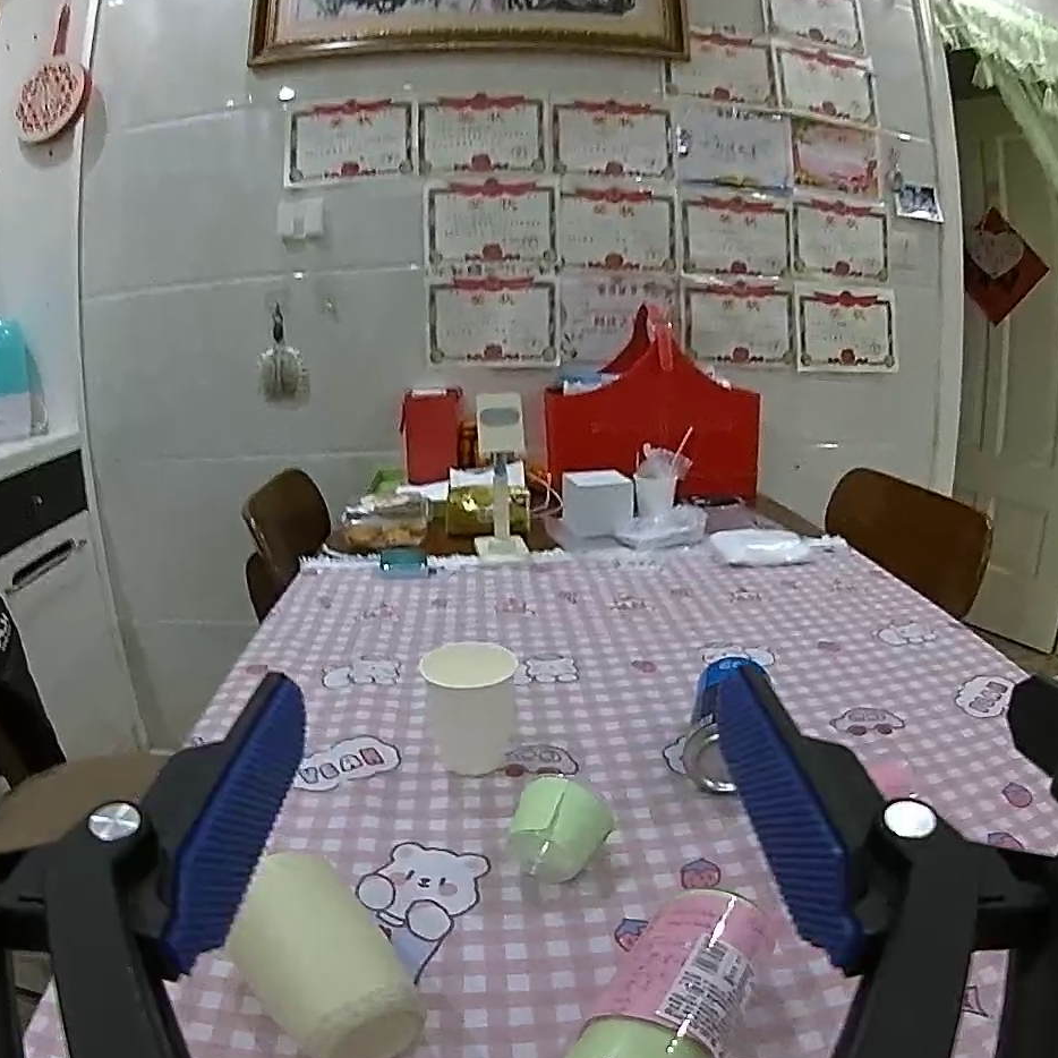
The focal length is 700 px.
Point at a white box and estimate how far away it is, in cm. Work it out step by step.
Pixel: (599, 500)
Opposite edges: (563, 505), (634, 501)
Size in pixels = sqrt((634 - 563)^2 + (505 - 501)^2) = 71 px
Physical size: about 11.2 cm
Depth = focal length * physical size / size in pixels = 700 * 11.2 / 71 = 110.4 cm
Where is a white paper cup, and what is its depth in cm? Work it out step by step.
Pixel: (467, 673)
Opposite edges: (468, 642), (468, 774)
Size in pixels = 774 - 642 = 132 px
Physical size: about 10.3 cm
Depth = focal length * physical size / size in pixels = 700 * 10.3 / 132 = 54.6 cm
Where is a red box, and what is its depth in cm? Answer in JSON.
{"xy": [429, 412], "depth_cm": 132.3}
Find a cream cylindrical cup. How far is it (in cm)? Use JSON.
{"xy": [304, 945], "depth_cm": 26.2}
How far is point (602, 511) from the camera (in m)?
1.10
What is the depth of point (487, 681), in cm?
49.0
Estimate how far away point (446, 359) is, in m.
1.45
